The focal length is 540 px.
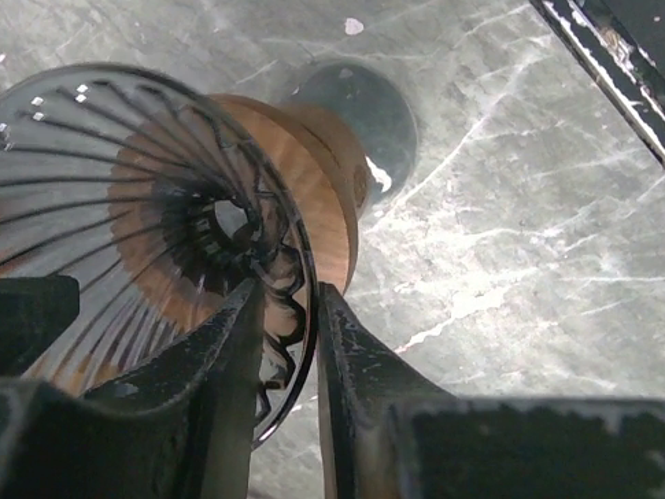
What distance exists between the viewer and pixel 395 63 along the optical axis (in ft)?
0.944

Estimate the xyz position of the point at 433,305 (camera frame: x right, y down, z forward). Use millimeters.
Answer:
(64, 35, 342)

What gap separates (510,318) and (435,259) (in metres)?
0.058

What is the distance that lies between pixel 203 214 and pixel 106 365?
63 mm

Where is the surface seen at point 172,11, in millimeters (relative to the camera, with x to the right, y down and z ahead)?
(-97, -144, 314)

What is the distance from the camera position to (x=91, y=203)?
0.179 m

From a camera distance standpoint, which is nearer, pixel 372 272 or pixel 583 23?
pixel 583 23

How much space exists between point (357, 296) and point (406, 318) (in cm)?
3.5

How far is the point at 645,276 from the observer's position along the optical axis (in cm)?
29.5

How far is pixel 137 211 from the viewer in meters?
0.188

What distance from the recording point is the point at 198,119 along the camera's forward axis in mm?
154

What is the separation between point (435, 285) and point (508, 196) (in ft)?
0.236

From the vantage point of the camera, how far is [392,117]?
30.1 cm

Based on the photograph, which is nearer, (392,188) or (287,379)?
(287,379)

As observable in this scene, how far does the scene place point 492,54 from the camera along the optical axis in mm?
271

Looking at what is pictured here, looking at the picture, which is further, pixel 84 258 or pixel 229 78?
pixel 229 78

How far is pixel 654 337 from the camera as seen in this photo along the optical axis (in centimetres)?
30.7
